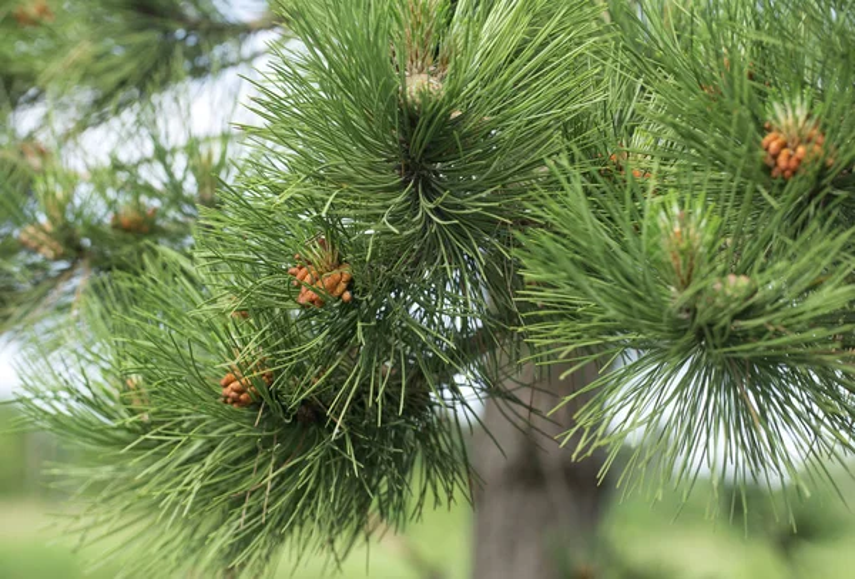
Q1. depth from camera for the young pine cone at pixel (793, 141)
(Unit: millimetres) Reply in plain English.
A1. The young pine cone at pixel (793, 141) is at a depth of 841 mm.

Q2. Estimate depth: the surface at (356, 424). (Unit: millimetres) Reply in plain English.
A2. The camera sees the surface at (356, 424) at a depth of 1096 mm.

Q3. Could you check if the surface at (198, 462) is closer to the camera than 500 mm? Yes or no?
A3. no

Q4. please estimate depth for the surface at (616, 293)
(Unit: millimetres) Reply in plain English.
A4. Measured from the camera, the surface at (616, 293) is 861 mm away.

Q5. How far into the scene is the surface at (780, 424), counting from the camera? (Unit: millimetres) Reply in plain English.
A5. Along the camera's viewing axis, the surface at (780, 424) is 942 mm out.

